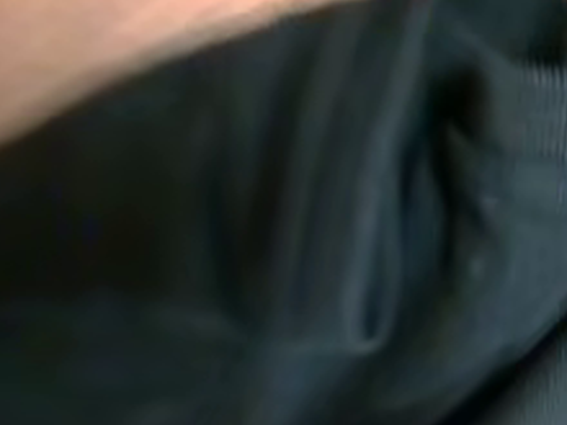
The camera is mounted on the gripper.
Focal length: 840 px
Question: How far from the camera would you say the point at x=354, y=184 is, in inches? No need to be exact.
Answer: ~7 inches

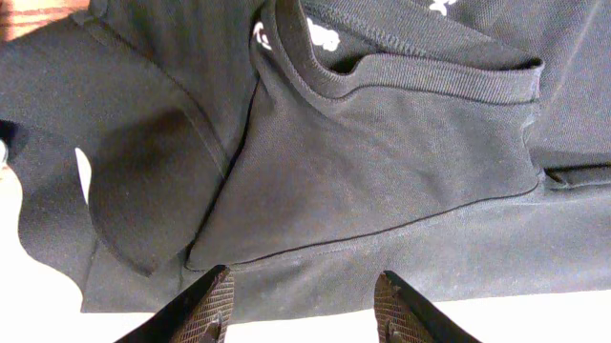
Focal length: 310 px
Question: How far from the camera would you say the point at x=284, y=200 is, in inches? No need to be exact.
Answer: ~7 inches

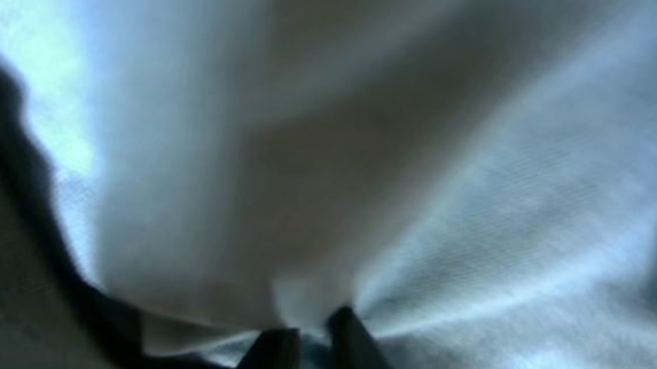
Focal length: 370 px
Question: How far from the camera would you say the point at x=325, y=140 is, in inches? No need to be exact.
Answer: ~3 inches

